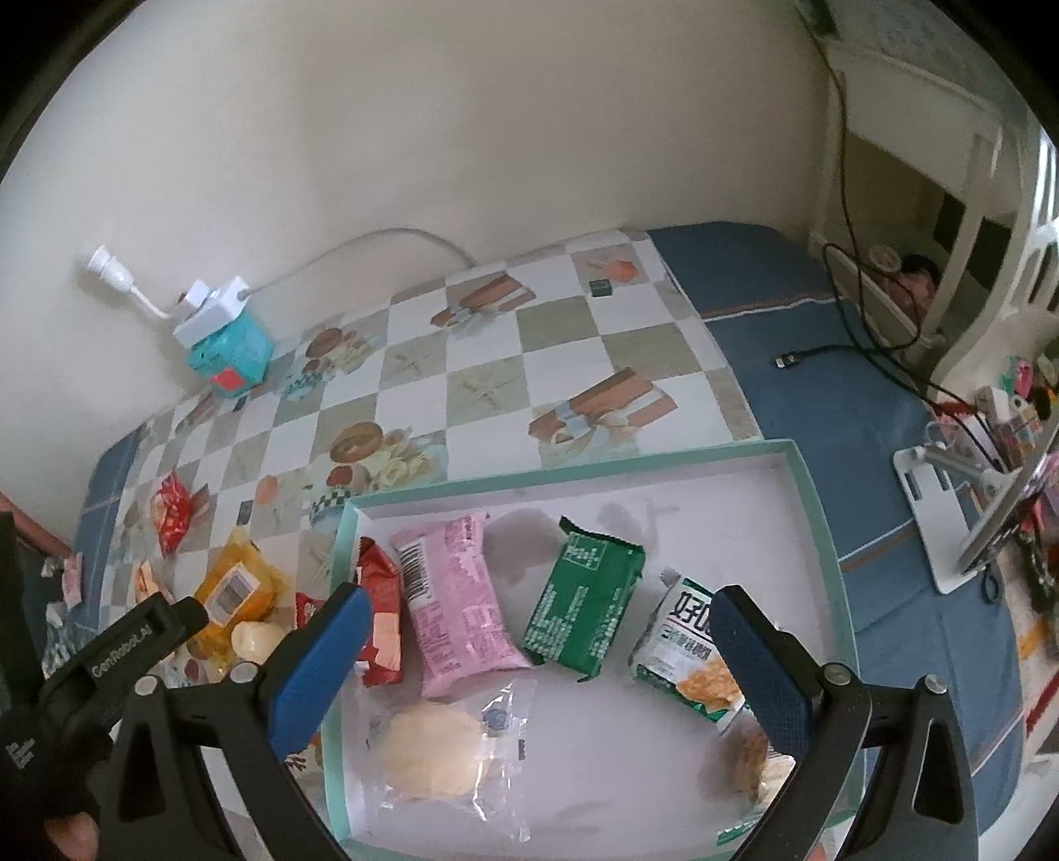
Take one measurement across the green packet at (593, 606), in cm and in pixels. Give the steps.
True size ~ 4.1 cm
Endpoints: (545, 588), (622, 617)
Apparent size = sqrt((622 - 545)**2 + (617 - 588)**2) = 82 px
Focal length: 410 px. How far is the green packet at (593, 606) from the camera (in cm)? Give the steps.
Distance = focal length * true size / apparent size = 410 * 4.1 / 82 = 20.5 cm
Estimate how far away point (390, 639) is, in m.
0.19
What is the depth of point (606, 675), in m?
0.20
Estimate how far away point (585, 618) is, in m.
0.19
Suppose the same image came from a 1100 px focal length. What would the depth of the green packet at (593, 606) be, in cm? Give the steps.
Distance = focal length * true size / apparent size = 1100 * 4.1 / 82 = 55.0 cm
